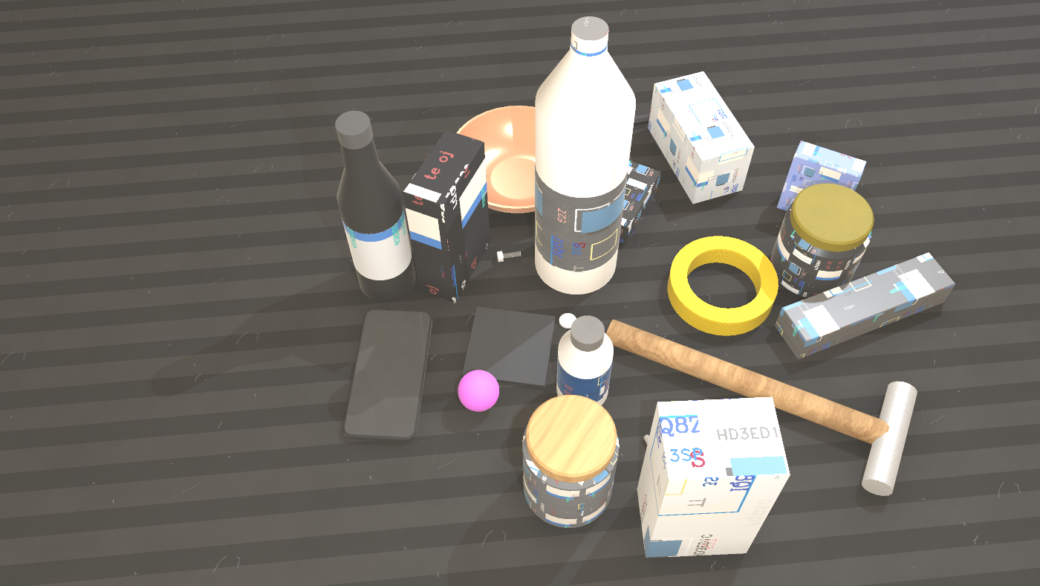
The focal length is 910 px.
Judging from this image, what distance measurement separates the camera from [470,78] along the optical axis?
115.7cm

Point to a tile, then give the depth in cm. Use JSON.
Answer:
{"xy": [510, 346], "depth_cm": 92.3}

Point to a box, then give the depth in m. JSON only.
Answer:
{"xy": [449, 215], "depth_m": 0.853}

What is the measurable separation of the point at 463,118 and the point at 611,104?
0.383m

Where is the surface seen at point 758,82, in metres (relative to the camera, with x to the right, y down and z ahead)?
(0.299, -0.263, 1.146)

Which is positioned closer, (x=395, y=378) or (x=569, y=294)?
(x=395, y=378)

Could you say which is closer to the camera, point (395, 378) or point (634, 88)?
point (395, 378)

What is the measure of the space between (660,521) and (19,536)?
22.44 inches

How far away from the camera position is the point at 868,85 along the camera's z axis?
114.0 centimetres

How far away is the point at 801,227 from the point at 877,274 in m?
0.107

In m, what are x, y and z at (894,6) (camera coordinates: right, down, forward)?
(0.503, -0.385, 1.228)

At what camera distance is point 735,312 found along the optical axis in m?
0.920

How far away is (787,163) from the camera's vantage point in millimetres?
1067

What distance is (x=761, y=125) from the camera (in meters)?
1.103

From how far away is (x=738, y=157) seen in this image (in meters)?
0.991

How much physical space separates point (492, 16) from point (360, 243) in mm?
485

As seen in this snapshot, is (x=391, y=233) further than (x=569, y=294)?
No

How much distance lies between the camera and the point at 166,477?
0.851 metres

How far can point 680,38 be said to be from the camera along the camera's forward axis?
3.923ft
